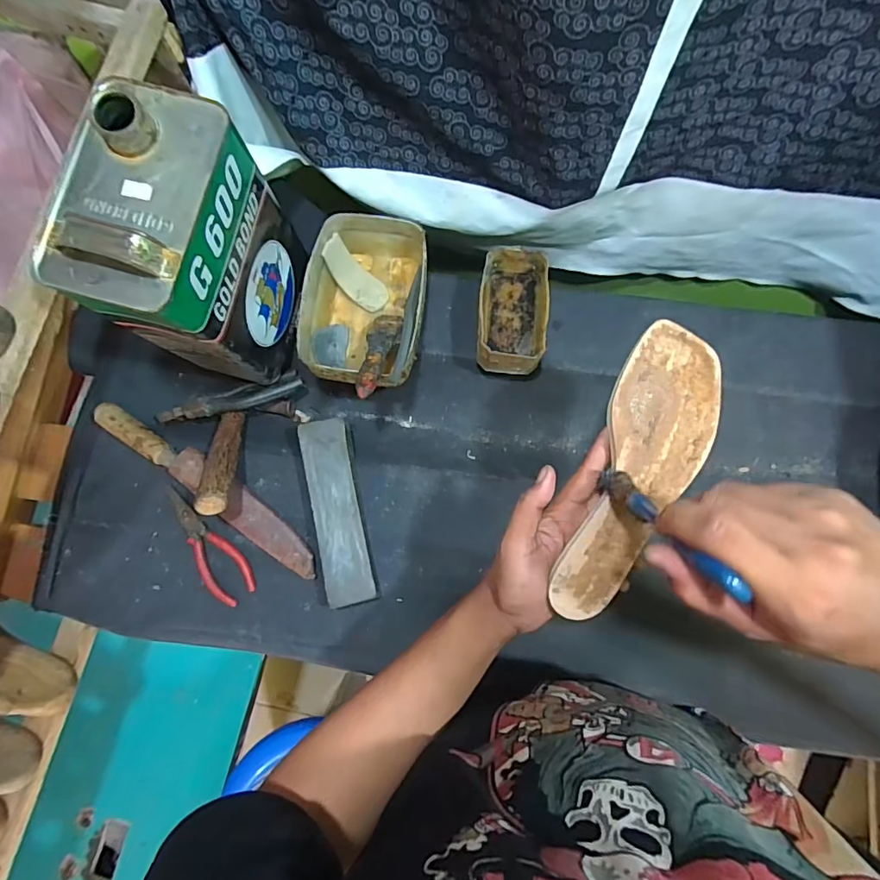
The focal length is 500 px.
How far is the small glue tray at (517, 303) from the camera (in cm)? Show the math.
Opposite edges: (515, 247), (509, 375)
Actual size across the line of sight ≈ 14.2 cm
Size in pixels = √((515 - 509)² + (375 - 247)²) = 128 px
Depth = focal length × actual size / size in pixels = 500 × 14.2 / 128 = 55.5 cm
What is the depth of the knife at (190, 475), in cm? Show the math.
Opposite edges: (101, 402), (314, 564)
Actual size across the line of sight ≈ 29.2 cm
Size in pixels = √((314 - 101)² + (564 - 402)²) = 268 px
Depth = focal length × actual size / size in pixels = 500 × 29.2 / 268 = 54.5 cm
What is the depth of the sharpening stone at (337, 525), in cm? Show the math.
Opposite edges: (317, 420), (352, 605)
Actual size across the line of sight ≈ 20.5 cm
Size in pixels = √((352 - 317)² + (605 - 420)²) = 188 px
Depth = focal length × actual size / size in pixels = 500 × 20.5 / 188 = 54.5 cm
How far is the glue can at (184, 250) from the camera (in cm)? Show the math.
Opposite edges: (58, 178), (304, 267)
Actual size across the line of sight ≈ 24.4 cm
Size in pixels = √((304 - 58)² + (267 - 178)²) = 262 px
Depth = focal length × actual size / size in pixels = 500 × 24.4 / 262 = 46.6 cm
